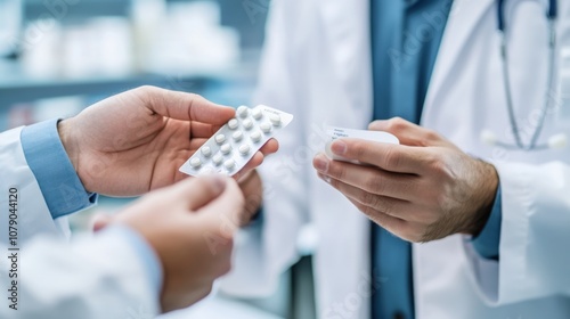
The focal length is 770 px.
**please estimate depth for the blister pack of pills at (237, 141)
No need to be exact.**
59 centimeters.

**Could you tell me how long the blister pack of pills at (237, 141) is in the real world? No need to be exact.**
9 centimeters.

